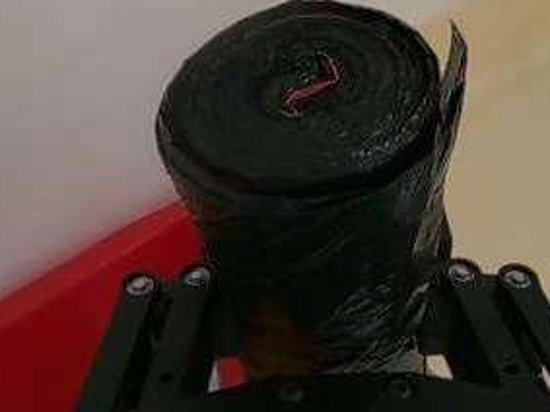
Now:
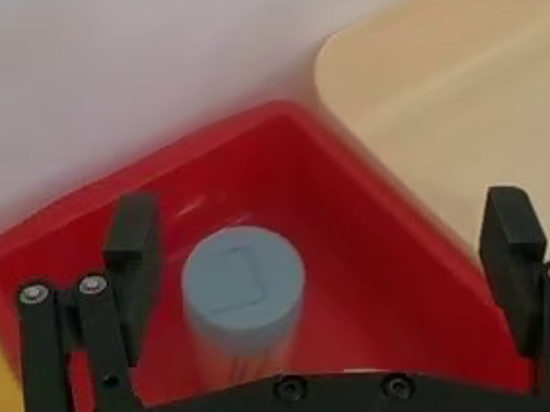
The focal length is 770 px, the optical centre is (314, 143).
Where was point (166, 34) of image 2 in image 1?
[74, 140]
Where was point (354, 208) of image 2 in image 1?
hidden
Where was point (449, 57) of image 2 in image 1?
hidden
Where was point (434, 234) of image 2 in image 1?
hidden
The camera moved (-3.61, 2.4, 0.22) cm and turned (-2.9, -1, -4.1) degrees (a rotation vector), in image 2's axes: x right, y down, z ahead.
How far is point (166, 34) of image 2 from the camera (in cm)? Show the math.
Match in image 1: (74, 140)
Lens distortion: small
With the camera's turn undone = (74, 140) rotated by (2.9, 1, 4.1) degrees = (90, 85)
Parallax in x = 90 - 166 = -76 px
Pixels from centre = 90 - 314 = -224 px
Depth = (focal length * move right - pixels from centre * move ahead) / parallax = (770 * (-3.61) - (-224) * 0.22) / (-76) = (-2779.7 - (-49.28)) / (-76) = -2730.42 / (-76) = 35.9 cm
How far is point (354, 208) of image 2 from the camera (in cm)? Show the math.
Match in image 1: hidden, so can't triangulate
Depth by eye ≈ 38.7 cm
